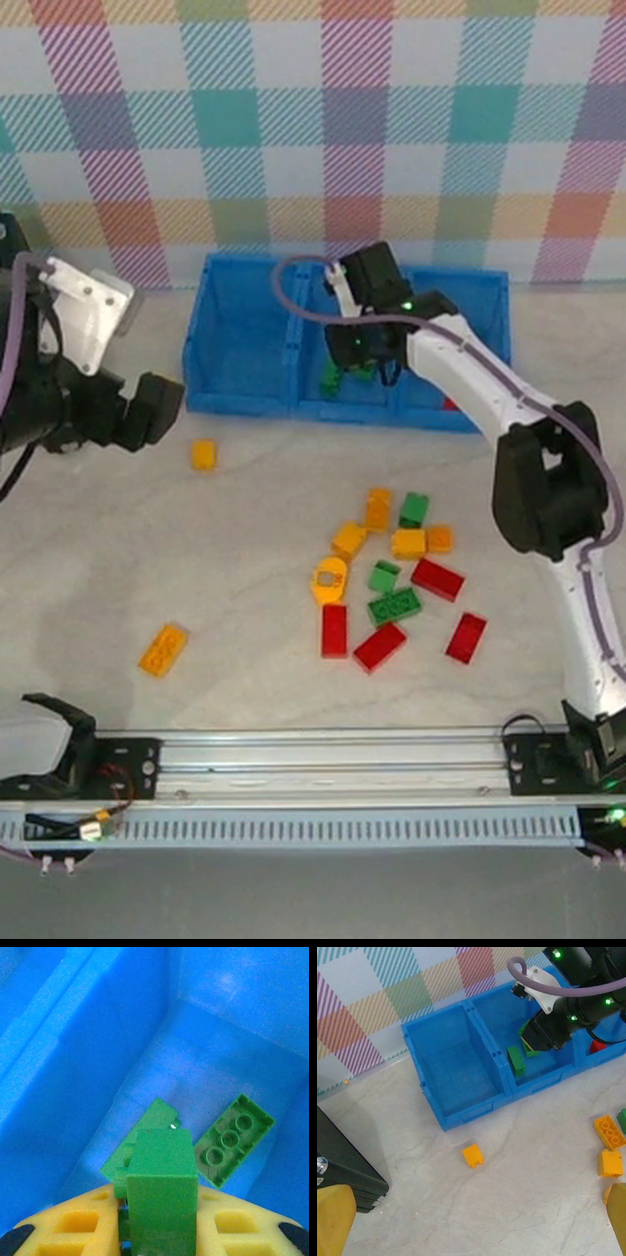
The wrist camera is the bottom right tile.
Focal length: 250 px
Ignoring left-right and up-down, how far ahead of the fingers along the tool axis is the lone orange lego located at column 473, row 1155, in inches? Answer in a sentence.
In the pointing direction, the distance still to close between the jaws and the lone orange lego located at column 473, row 1155 is 12.6 inches.

